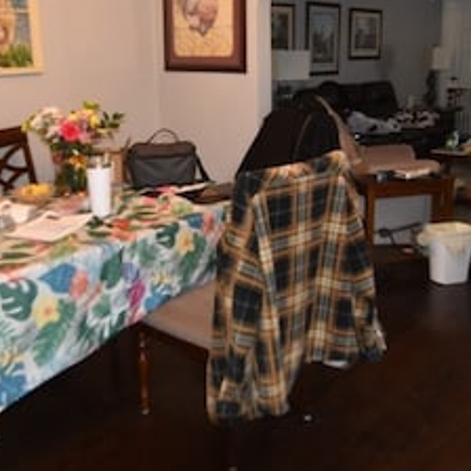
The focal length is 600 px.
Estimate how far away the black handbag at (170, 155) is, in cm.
259.6
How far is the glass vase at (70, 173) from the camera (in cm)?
232.6
